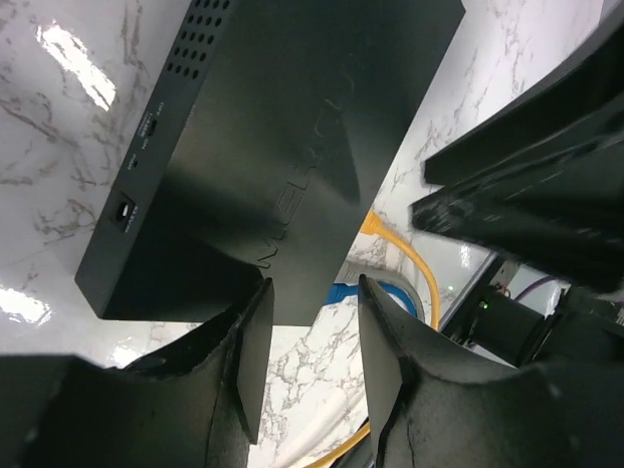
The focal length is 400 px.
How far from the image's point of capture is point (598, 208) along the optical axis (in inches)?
5.39

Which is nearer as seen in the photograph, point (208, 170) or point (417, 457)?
point (417, 457)

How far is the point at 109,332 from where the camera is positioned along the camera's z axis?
14.3cm

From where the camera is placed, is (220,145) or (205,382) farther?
(220,145)

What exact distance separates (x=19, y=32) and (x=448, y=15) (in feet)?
0.496

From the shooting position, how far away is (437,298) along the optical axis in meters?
0.329

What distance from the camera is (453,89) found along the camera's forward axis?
0.237 meters

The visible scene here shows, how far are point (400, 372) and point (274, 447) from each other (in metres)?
0.230

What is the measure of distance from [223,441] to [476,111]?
0.266 meters

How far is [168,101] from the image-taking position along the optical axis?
110 mm

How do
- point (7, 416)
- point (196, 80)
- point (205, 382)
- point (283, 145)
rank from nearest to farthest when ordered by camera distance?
point (7, 416) < point (205, 382) < point (196, 80) < point (283, 145)

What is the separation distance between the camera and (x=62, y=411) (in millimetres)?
32

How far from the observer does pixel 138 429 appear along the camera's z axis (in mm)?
45

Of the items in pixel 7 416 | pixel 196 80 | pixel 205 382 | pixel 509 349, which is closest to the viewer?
pixel 7 416

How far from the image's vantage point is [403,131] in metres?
0.173

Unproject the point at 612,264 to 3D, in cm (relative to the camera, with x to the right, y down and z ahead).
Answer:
(11.1, 1.1, 14.3)

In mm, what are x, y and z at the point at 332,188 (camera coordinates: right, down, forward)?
(8, -18, 156)

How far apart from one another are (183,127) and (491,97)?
0.804ft

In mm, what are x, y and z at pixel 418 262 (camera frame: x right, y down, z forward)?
(77, 21, 283)

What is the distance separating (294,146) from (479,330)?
35.8cm

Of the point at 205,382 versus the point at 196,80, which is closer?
the point at 205,382

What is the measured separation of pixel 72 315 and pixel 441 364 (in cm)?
11.9

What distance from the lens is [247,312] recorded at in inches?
4.10
